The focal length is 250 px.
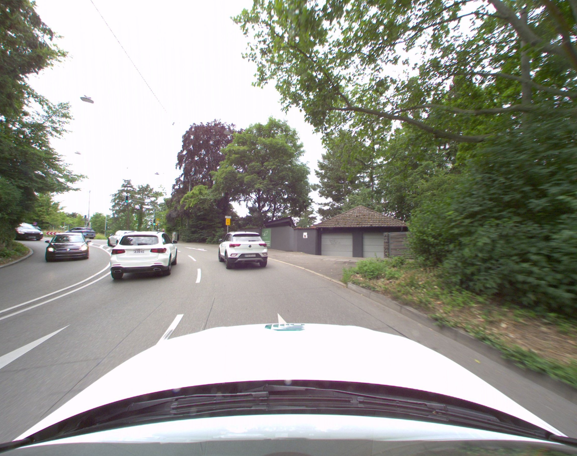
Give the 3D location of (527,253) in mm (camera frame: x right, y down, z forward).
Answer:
(3193, 341, 3392)

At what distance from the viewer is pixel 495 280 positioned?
356cm

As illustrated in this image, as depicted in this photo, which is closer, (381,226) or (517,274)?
(517,274)

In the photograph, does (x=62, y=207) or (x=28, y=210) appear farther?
(x=62, y=207)

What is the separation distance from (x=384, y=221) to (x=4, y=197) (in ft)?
71.4

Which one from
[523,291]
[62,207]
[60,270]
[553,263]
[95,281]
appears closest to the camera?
[553,263]

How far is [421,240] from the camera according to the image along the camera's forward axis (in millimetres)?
6752

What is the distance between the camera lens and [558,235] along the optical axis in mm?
2885

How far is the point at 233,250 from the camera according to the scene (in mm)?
9525

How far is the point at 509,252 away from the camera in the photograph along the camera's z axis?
3.77m

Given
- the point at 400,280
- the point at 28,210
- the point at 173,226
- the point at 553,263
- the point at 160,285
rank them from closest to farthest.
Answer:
the point at 553,263 < the point at 400,280 < the point at 160,285 < the point at 28,210 < the point at 173,226

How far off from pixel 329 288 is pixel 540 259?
157 inches

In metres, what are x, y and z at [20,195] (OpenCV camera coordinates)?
(-13.57, -1.62, 11.99)

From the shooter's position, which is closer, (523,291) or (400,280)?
(523,291)

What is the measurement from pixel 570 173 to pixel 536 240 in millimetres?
970

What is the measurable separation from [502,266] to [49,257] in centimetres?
2026

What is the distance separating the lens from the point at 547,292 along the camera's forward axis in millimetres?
3163

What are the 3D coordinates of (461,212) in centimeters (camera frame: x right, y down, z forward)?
(298, -26, 433)

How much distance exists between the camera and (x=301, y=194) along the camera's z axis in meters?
25.1

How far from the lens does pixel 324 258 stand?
572 inches

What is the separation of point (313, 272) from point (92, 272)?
9.02m

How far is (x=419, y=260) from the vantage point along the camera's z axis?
6828 mm

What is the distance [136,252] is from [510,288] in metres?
8.98
